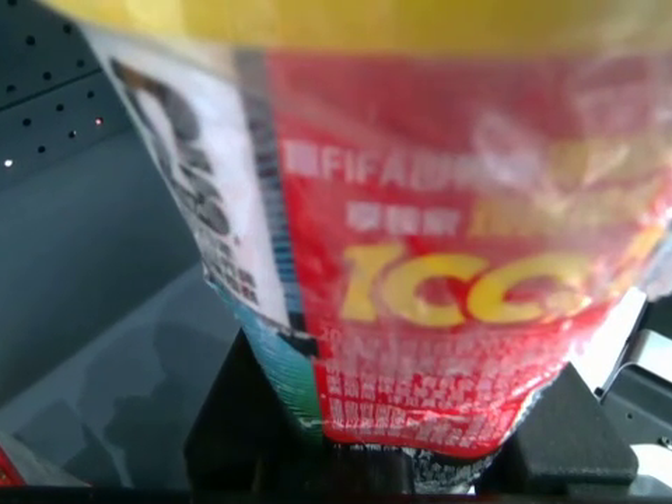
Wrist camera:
Looking at pixel <146, 219> and pixel <143, 324>, the one further back is pixel <146, 219>.
Pixel <109, 445> is at a depth of 24 cm.
The picture puts pixel <24, 363> at a depth of 28 cm.
